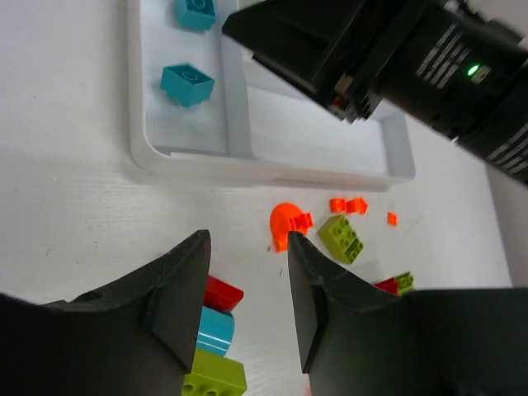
(1) The direction from the lime green brick at column 341, row 241 to the white tray at column 274, row 128 in the image: down or up?
(A) down
(B) up
Solution: B
(2) Tell me if the fingertips are on the left or right side of the lime green brick at column 341, row 241 as seen in the image.
(A) right
(B) left
Solution: B
(3) Would the gripper have to move left to line up with the white tray at column 274, row 128?
(A) Yes
(B) No
Solution: B
